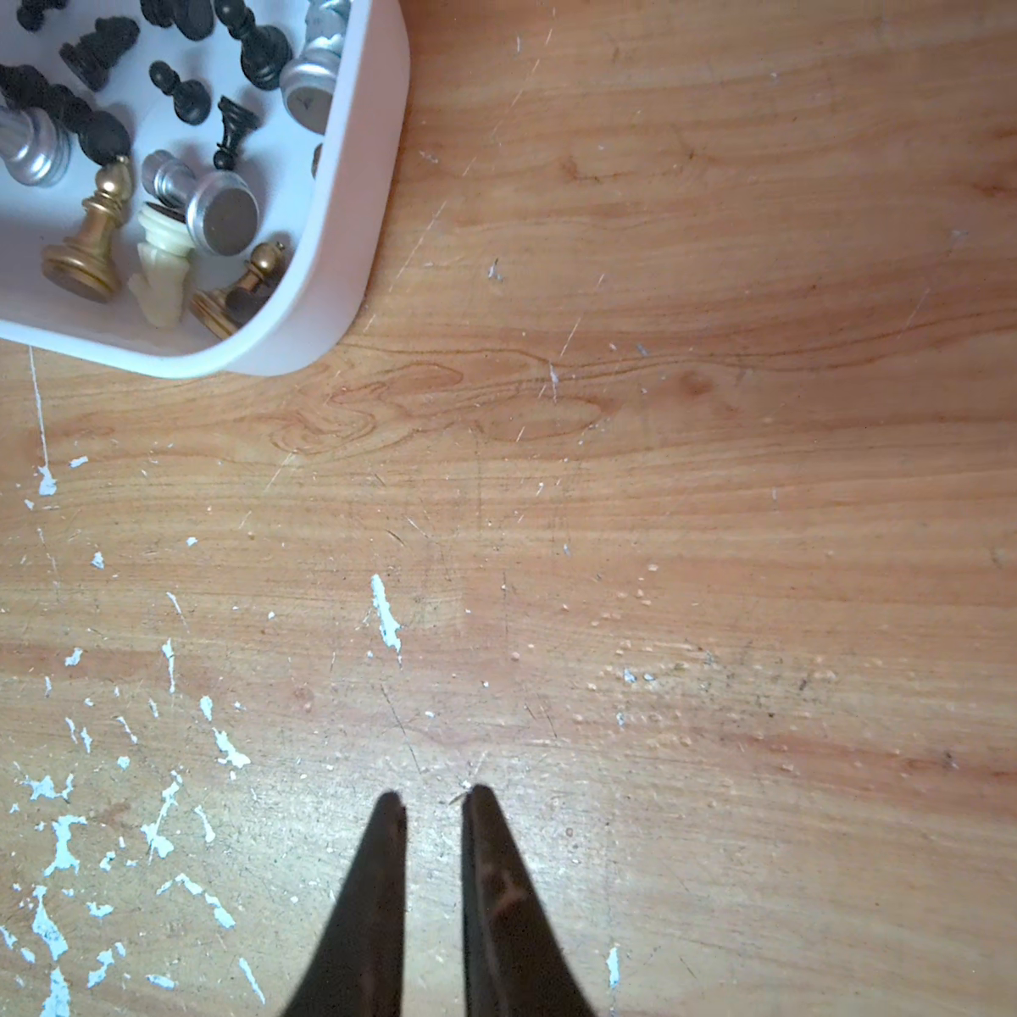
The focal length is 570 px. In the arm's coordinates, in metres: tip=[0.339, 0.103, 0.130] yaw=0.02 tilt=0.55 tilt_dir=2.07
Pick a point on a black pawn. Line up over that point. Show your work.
Black pawn: at (264, 47)
Going straight down, the gripper lands at: (528, 651)
Gap right in the image ~ -0.097 m
Gap up in the image ~ 0.212 m
Image right, in the arm's axes = (cos(yaw), sin(yaw)) = (cos(0.02), sin(0.02)) = (1.000, 0.020)
Image up, in the arm's axes = (-sin(yaw), cos(yaw)) = (-0.020, 1.000)
Move = gap right * image right + gap up * image up = -0.097 * (1.000, 0.020) + 0.212 * (-0.020, 1.000) = (-0.101, 0.210) m
Goal = tip + move = (0.339, 0.103) + (-0.101, 0.210) = (0.238, 0.313) m
Length of the move = sqrt((-0.101)**2 + 0.210**2) = 0.233 m
Lined up to begin with (within 0.02 m)? 0.233 >= 0.02, so no
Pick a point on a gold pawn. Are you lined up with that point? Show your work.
Gold pawn: at (78, 266)
Going straight down, the gripper lands at: (528, 651)
Gap right in the image ~ -0.178 m
Gap up in the image ~ 0.140 m
Image right, in the arm's axes = (cos(yaw), sin(yaw)) = (cos(0.02), sin(0.02)) = (1.000, 0.020)
Image up, in the arm's axes = (-sin(yaw), cos(yaw)) = (-0.020, 1.000)
Move = gap right * image right + gap up * image up = -0.178 * (1.000, 0.020) + 0.140 * (-0.020, 1.000) = (-0.181, 0.136) m
Goal = tip + move = (0.339, 0.103) + (-0.181, 0.136) = (0.158, 0.239) m
Length of the move = sqrt((-0.181)**2 + 0.136**2) = 0.226 m
Lined up (within 0.02 m)? 0.226 >= 0.02, so no
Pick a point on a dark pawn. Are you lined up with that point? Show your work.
Dark pawn: at (191, 97)
Going straight down, the gripper lands at: (528, 651)
Gap right in the image ~ -0.132 m
Gap up in the image ~ 0.204 m
Image right, in the arm's axes = (cos(yaw), sin(yaw)) = (cos(0.02), sin(0.02)) = (1.000, 0.020)
Image up, in the arm's axes = (-sin(yaw), cos(yaw)) = (-0.020, 1.000)
Move = gap right * image right + gap up * image up = -0.132 * (1.000, 0.020) + 0.204 * (-0.020, 1.000) = (-0.136, 0.201) m
Goal = tip + move = (0.339, 0.103) + (-0.136, 0.201) = (0.203, 0.304) m
Length of the move = sqrt((-0.136)**2 + 0.201**2) = 0.243 m
Lined up (within 0.02 m)? 0.243 >= 0.02, so no
